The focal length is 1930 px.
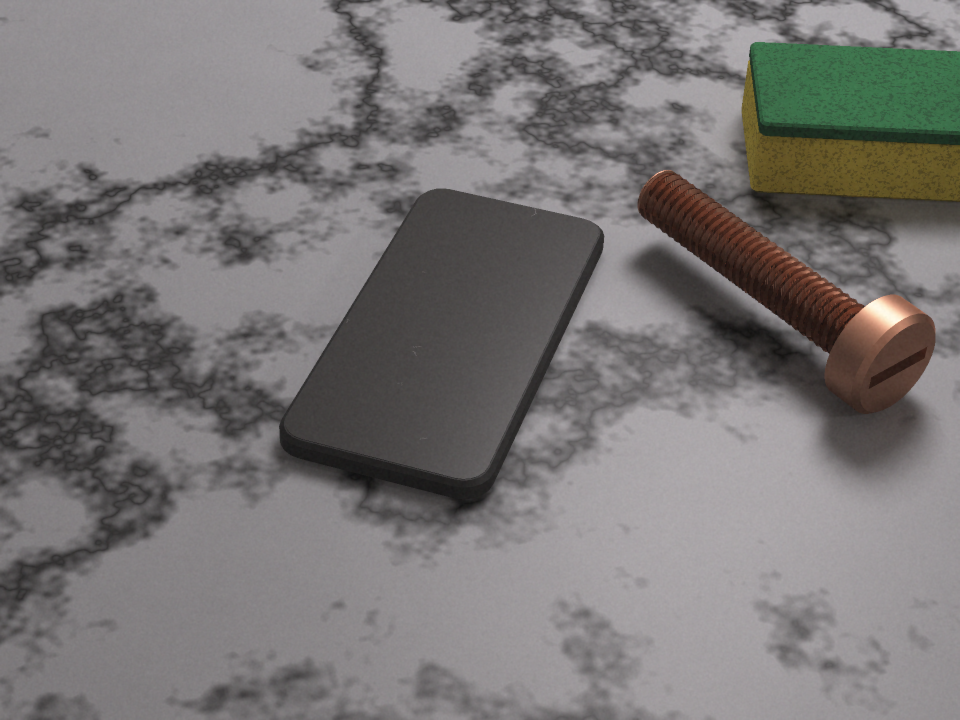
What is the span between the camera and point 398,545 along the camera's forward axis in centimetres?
57.5

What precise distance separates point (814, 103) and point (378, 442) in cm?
22.5

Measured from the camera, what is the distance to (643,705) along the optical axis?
1.745 feet

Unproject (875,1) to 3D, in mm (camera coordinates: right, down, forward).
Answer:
(170, -154, 829)

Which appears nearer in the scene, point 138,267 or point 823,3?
point 138,267

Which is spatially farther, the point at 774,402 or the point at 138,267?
the point at 138,267

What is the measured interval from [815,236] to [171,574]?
0.274 meters

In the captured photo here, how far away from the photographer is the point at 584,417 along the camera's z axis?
62.1 centimetres

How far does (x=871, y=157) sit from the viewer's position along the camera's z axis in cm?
70.5

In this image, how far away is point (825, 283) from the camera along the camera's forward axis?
2.074ft

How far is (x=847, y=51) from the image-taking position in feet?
2.416

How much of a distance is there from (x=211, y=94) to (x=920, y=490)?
324mm

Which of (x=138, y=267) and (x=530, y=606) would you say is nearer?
(x=530, y=606)

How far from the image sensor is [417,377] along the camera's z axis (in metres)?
0.621

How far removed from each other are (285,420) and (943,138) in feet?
0.875

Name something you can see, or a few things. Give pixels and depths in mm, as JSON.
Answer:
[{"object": "phone", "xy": [445, 344], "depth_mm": 634}]

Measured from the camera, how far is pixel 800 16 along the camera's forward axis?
81.8cm

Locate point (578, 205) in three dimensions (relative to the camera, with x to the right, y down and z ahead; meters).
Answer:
(0.036, -0.057, 0.709)
